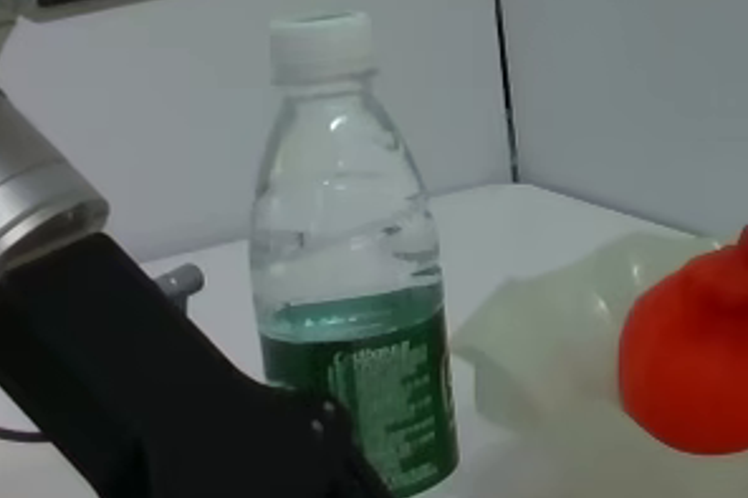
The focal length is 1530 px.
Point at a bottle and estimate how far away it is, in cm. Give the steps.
Location: (342, 231)
Edge pixels: (257, 306), (440, 289)
Size in the image = sqrt((440 - 257)^2 + (306 - 289)^2) = 184 px
Real size ≈ 5.8 cm
Distance from the camera = focal length * real size / size in the image = 1530 * 5.8 / 184 = 48.2 cm
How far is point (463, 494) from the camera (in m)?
0.543
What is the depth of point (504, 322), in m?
0.560
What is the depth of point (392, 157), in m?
0.484
